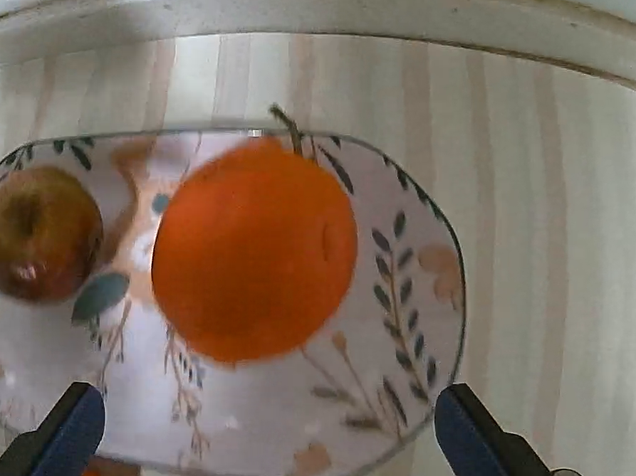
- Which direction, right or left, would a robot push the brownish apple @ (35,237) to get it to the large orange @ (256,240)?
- right
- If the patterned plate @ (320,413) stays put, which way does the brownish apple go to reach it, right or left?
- right
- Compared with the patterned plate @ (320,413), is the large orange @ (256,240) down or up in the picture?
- up
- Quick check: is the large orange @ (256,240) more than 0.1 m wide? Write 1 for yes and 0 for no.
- 0
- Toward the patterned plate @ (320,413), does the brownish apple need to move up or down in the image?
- down
